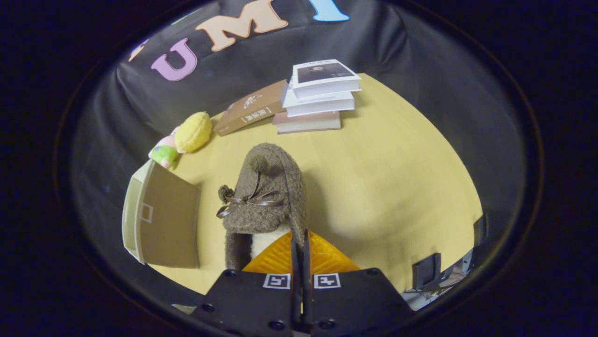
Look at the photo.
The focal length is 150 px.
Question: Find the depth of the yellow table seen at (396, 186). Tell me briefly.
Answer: Around 9.8 inches.

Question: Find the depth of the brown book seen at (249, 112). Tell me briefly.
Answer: Around 15.0 inches.

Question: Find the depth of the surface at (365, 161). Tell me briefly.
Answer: Around 11.4 inches.

